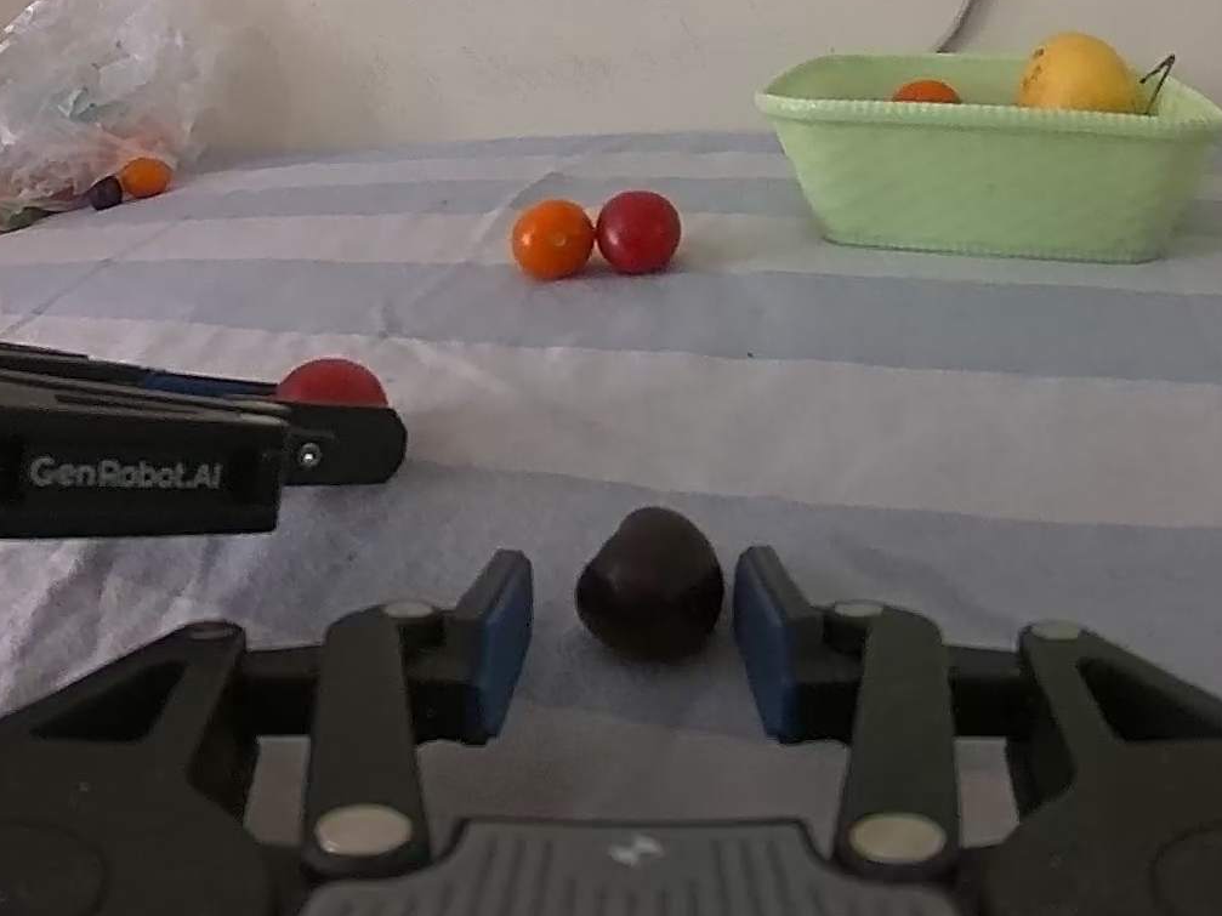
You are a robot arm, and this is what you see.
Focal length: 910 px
To spot the light green basket at [998, 175] near the end of an edge-to-edge sweep of the photo, should the sweep begin at the right or left edge?
a: left
b: right
a
If the yellow fruit at [1076, 72] were shoved to the left across the picture, would it head toward the edge or the middle?
a: the edge
b: the middle
b
If someone blew on the light green basket at [998, 175] from the side facing the middle of the photo, which way would it drift in the image, left or right?
a: right
b: left
a
If the arm drove the camera straight at either of the red tomato at [640, 229] or the dark plum at [652, 581] at the same speed, which would leave less time to stop before impact?
a: the dark plum
b: the red tomato
a
After rotating the frame by 180°, which direction from the orange tomato at [551, 239], left or right, would you look to find the yellow fruit at [1076, 72]?
a: right
b: left
b
